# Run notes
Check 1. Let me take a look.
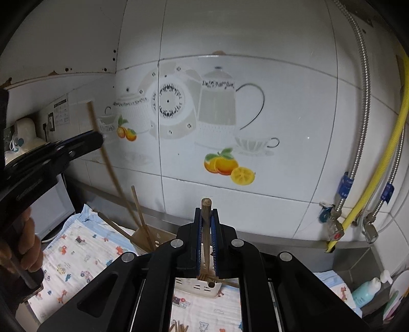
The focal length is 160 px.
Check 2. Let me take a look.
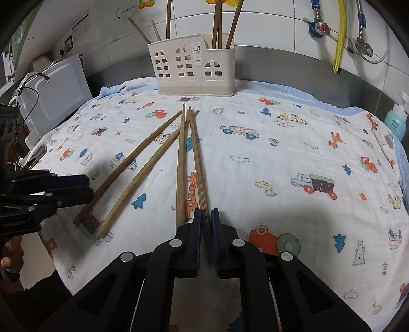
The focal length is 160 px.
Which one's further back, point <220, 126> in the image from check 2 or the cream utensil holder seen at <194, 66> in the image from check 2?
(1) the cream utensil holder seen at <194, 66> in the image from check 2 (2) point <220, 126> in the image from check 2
(1)
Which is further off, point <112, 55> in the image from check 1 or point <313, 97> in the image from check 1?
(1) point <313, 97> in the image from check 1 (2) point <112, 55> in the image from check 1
(2)
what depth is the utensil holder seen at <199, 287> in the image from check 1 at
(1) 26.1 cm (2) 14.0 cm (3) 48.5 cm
(1)
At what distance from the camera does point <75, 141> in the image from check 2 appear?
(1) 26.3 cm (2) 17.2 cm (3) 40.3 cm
(1)
